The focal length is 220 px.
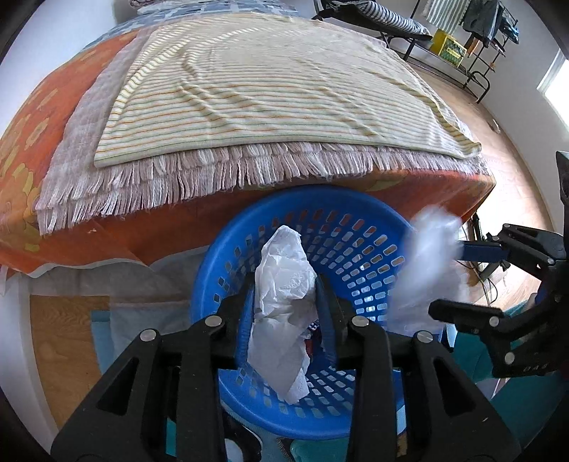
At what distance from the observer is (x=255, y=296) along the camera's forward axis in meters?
0.10

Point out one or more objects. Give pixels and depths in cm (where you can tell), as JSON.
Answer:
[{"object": "blue basket", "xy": [359, 227], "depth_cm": 26.2}, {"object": "crumpled white tissue", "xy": [281, 305], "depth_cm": 10.3}, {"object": "bed", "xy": [89, 213]}]

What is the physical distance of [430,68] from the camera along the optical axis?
59.24 inches

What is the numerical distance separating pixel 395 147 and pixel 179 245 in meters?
0.26

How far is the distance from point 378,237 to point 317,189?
0.368 feet

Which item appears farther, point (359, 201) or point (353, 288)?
point (353, 288)

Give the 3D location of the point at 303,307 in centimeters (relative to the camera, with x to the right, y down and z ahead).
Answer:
(0.9, 4.2, 10.7)

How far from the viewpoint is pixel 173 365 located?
2.46 inches

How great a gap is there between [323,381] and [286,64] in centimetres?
43.5

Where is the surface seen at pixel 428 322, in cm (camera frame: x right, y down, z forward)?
(10.8, 7.4, 12.8)

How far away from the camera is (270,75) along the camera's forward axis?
204mm

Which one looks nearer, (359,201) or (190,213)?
(190,213)

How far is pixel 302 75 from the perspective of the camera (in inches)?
8.48

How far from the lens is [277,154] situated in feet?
0.53

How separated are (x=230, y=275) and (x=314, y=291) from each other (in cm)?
14.4

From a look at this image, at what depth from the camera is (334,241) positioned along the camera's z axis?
312mm

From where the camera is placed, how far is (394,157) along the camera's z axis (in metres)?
0.19

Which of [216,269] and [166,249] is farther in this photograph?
[166,249]
